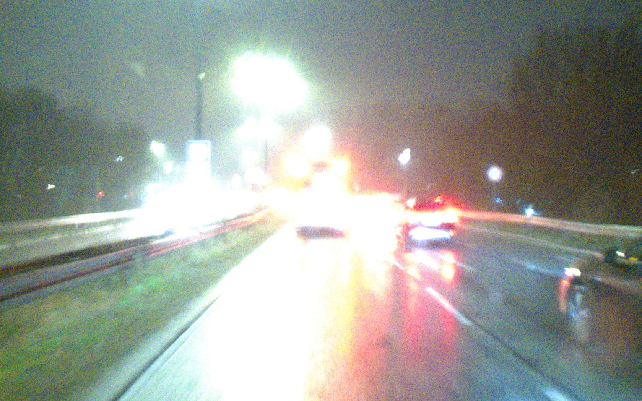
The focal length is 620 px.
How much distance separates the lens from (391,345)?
6.67 m

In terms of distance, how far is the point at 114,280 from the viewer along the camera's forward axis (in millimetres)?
9621

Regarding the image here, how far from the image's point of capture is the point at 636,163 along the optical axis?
30.8 metres

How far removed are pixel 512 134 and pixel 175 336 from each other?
41.7m

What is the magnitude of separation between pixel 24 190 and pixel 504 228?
93.8 feet

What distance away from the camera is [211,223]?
19.6m

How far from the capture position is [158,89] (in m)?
17.0

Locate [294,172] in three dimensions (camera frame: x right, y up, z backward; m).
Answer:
(-1.14, 1.15, -26.98)

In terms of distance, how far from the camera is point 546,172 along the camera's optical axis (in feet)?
159

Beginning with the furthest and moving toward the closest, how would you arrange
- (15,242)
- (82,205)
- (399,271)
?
(82,205) > (15,242) > (399,271)

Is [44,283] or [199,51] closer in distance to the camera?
[44,283]

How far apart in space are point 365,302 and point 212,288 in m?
2.90

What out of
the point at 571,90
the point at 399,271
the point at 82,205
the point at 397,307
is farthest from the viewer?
the point at 82,205

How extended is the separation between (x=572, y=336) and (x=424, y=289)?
4168mm

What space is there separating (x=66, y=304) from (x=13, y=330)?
46.6 inches

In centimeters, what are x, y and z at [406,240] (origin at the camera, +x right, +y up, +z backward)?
(290, -129, -2079)

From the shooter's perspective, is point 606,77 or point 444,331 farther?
point 606,77

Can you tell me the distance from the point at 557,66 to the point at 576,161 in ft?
92.9

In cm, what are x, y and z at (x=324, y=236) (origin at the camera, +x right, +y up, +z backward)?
(14, -152, -2699)

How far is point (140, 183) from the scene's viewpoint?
56.3 feet

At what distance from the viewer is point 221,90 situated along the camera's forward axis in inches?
685

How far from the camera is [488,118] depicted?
48.1 meters

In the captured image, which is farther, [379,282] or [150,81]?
[150,81]
